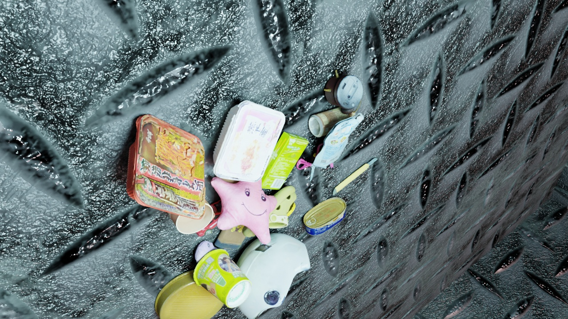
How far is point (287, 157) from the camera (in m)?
1.026
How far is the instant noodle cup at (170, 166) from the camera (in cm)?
78.1
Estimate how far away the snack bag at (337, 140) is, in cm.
103.9
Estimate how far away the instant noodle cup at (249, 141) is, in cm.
89.3
